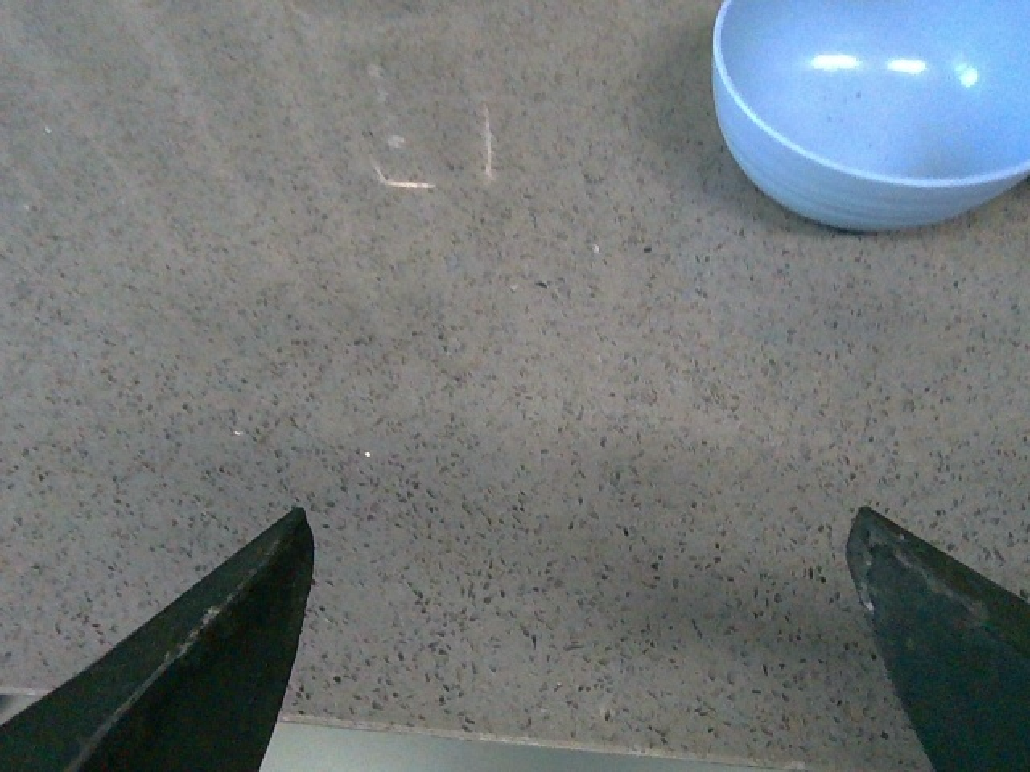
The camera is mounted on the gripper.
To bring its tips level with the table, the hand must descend 12.1 cm.
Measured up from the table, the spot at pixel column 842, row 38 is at 2.2 cm.
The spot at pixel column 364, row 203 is 0.0 cm above the table.
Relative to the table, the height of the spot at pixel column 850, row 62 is 1.6 cm.
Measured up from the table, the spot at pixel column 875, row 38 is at 2.2 cm.
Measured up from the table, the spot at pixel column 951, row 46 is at 2.7 cm.
